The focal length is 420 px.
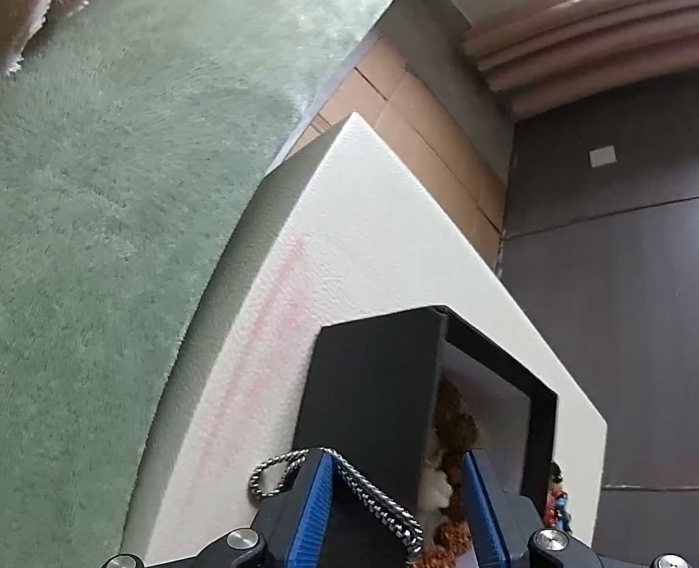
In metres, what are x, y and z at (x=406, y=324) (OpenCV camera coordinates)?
(0.017, 0.012, 0.128)

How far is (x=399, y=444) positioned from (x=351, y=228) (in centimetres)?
10.7

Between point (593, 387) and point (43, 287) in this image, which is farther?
point (593, 387)

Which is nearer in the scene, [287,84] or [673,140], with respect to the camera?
[287,84]

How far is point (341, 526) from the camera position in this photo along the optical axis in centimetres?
10.7

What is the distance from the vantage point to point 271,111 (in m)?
0.174

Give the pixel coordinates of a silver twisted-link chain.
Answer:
(370, 501)

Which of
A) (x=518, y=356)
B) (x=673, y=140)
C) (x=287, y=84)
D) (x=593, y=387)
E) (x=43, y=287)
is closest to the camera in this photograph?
(x=43, y=287)

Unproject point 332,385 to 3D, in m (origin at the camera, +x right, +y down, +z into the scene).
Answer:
(-0.006, 0.034, 0.139)

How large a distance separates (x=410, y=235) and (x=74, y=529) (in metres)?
0.197

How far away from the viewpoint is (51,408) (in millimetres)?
93

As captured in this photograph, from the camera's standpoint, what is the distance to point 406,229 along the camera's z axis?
21.7cm

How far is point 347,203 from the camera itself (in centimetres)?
19.0

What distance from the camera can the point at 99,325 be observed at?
0.110 meters

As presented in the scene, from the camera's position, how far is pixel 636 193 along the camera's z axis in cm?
96.8

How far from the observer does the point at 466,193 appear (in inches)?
46.46

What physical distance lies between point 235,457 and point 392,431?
5.5cm

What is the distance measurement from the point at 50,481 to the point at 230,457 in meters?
0.061
